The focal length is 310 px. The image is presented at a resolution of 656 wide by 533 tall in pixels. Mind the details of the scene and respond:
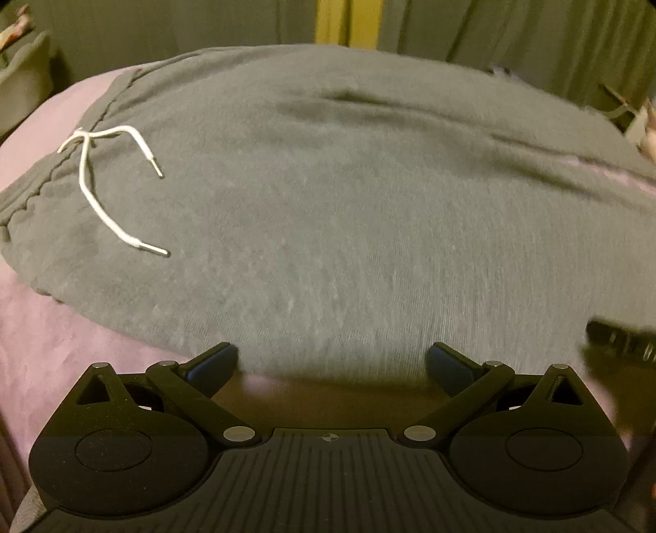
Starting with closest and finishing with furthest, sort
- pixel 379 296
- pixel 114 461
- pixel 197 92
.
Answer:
pixel 114 461 < pixel 379 296 < pixel 197 92

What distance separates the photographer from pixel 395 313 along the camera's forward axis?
0.500 feet

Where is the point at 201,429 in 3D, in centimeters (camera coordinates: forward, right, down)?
(6.2, -3.1, 3.8)

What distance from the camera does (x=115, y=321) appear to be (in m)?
0.14

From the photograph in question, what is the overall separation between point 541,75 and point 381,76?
130.0cm

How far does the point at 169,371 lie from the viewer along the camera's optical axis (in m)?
0.09

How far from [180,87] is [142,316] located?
29.0 centimetres

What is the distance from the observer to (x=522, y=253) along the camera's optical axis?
17.6 cm

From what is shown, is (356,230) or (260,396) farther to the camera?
(356,230)

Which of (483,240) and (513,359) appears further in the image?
(483,240)

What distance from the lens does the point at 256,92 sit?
0.856 ft

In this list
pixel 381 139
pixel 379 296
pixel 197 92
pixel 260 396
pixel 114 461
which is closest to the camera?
pixel 114 461

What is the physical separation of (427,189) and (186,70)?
1.149ft

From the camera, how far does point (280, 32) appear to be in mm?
910

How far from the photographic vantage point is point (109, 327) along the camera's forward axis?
0.14 metres

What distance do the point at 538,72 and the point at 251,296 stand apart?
1.55 m

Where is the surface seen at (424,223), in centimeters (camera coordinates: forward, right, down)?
(18.3, 5.9, -2.9)

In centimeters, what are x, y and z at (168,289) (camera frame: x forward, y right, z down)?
(14.9, -8.6, 1.0)

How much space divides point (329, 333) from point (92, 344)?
13.5cm

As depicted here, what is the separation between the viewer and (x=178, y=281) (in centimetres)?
15.2

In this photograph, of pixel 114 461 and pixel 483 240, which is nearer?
pixel 114 461

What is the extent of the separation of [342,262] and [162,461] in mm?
134

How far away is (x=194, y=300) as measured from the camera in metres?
0.15
